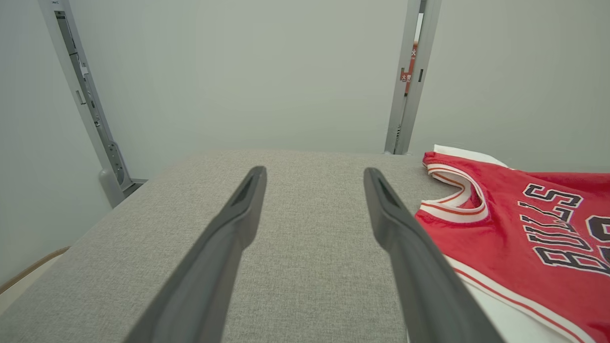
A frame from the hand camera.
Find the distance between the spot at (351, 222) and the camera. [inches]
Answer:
About 11.8 inches
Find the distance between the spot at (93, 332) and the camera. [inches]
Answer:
About 7.8 inches
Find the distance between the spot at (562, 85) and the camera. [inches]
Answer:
About 25.4 inches
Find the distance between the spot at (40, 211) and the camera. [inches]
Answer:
About 20.0 inches
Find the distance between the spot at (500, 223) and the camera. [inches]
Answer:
About 11.0 inches
